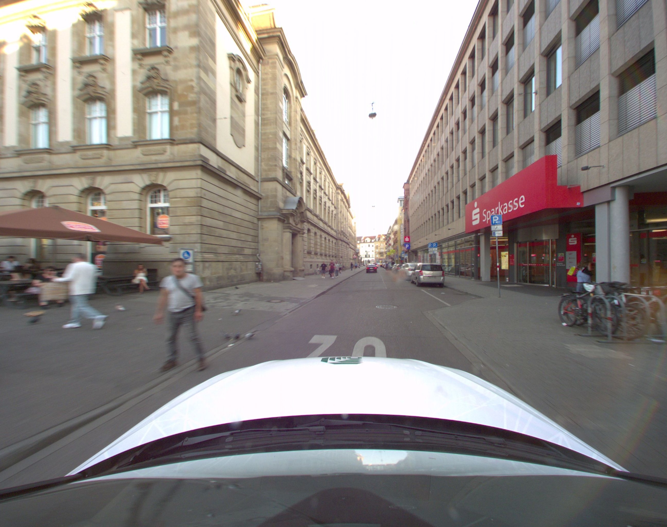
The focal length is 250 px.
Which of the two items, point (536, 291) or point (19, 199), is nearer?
point (536, 291)

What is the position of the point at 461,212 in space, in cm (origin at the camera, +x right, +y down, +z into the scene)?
(1078, -425, 2193)

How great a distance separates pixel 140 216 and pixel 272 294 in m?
8.28

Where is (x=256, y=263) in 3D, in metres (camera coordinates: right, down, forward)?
(-5.86, 0.09, 17.85)

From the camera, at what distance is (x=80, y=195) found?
1382 cm

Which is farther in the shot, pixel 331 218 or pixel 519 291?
pixel 331 218

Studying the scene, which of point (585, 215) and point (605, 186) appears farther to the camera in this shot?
point (585, 215)

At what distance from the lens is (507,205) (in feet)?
39.9

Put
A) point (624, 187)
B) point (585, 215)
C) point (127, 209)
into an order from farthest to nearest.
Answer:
point (127, 209) > point (585, 215) > point (624, 187)

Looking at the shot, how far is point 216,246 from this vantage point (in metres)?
14.0

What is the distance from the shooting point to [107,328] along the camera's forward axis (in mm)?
5716

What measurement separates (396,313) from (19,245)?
21.4 m

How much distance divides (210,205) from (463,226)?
19409 mm

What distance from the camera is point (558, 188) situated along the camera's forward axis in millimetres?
9389

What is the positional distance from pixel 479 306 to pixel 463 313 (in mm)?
1464

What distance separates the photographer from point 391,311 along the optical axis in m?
8.04

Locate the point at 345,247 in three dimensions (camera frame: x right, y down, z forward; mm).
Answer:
(1610, -3396, 58094)

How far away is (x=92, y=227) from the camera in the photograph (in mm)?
9458

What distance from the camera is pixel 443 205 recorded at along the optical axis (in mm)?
27668

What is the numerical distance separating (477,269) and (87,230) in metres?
22.2

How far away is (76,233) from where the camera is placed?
28.2 feet

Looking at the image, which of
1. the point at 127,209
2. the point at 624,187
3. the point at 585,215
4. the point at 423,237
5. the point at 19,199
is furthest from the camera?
the point at 423,237

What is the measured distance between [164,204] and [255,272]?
22.0ft
